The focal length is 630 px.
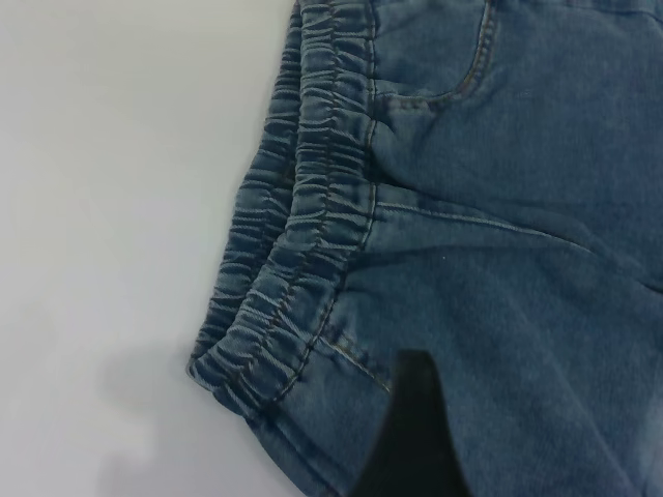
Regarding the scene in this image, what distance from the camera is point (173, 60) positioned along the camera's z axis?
363mm

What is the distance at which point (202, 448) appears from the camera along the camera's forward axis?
317 millimetres

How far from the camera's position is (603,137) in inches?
15.45

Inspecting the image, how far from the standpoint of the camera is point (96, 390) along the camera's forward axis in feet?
1.033

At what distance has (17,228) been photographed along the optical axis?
32.7 cm

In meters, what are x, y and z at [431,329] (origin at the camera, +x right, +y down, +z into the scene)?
(0.050, 0.040, 0.337)

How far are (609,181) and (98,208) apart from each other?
0.963 feet

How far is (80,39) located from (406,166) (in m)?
0.195

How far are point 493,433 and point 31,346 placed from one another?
0.238 meters

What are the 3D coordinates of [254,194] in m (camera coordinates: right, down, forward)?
(-0.045, -0.033, 0.339)

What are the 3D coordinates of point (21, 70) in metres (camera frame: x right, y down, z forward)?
(-0.171, -0.100, 0.347)

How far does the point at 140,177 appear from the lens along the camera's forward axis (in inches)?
13.54

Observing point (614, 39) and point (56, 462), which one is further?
point (614, 39)

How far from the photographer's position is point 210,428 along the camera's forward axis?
31.9 centimetres

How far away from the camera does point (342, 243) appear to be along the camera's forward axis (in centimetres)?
32.6

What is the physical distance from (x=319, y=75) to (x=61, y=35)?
0.145 metres

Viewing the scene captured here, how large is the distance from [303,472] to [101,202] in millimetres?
174

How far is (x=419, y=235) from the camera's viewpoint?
0.334 m

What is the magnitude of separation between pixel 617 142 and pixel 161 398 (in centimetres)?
30.5
